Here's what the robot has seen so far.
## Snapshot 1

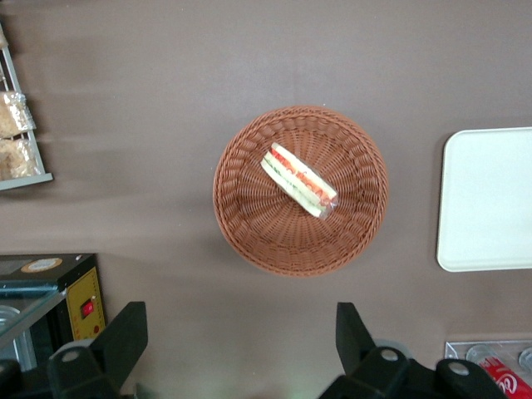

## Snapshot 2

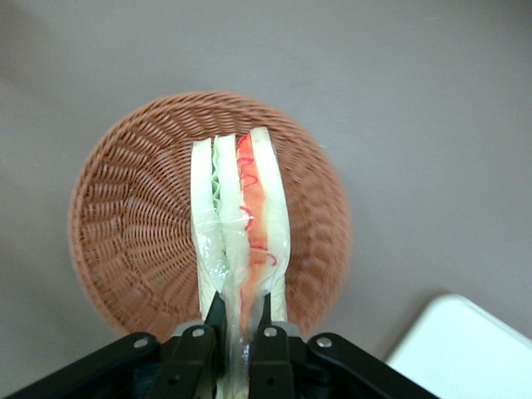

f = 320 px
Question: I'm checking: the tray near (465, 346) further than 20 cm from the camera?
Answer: yep

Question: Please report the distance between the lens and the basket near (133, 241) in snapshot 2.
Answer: 37.9 cm

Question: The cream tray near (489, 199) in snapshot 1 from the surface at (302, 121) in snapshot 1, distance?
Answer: 38.4 cm

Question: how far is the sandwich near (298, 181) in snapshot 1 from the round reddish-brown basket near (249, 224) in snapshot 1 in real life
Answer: 14.8 cm

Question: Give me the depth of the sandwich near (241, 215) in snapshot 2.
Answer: 14.7 cm

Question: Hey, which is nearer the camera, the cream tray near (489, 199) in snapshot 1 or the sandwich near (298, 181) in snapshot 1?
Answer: the sandwich

